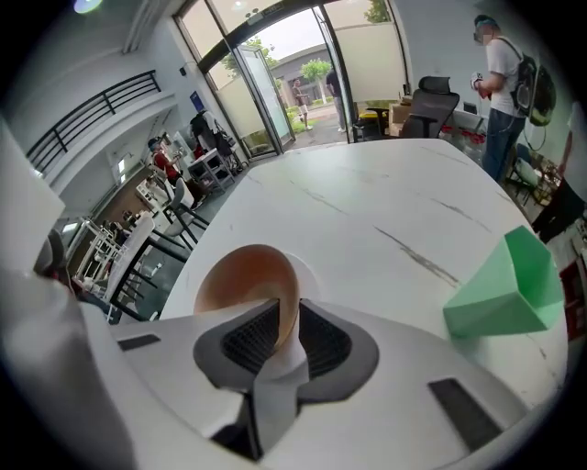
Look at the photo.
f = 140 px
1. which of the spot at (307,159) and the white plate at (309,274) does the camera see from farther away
the spot at (307,159)
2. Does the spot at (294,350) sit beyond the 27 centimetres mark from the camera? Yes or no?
no
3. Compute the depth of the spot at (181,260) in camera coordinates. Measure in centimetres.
89.3 centimetres
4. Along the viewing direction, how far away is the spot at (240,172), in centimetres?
303.2 centimetres
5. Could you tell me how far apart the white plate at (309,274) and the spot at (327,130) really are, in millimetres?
3799 millimetres
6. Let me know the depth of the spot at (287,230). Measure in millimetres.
226 millimetres
